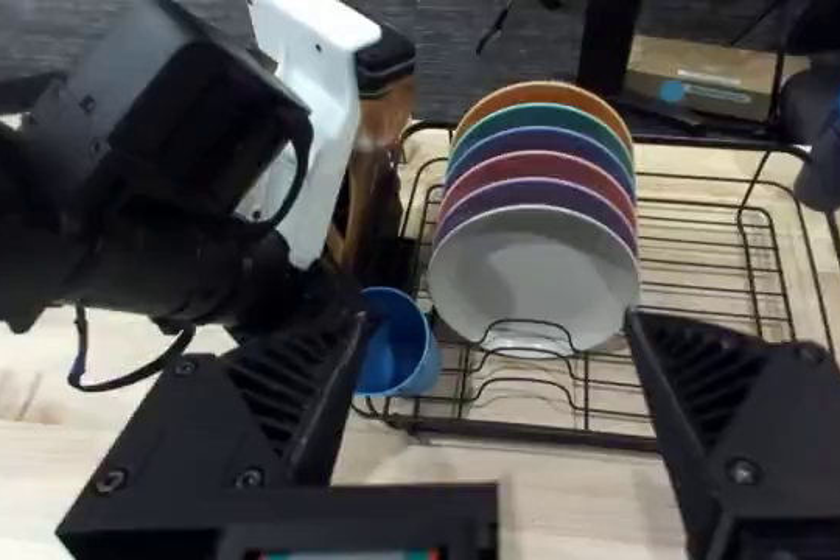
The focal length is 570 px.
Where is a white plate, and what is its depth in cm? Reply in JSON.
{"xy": [539, 273], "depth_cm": 48.0}
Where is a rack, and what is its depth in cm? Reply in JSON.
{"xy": [716, 280], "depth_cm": 58.2}
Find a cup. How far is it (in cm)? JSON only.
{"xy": [392, 343], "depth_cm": 45.6}
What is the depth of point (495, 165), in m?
0.46
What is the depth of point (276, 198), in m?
0.29
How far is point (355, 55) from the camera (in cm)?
26.4
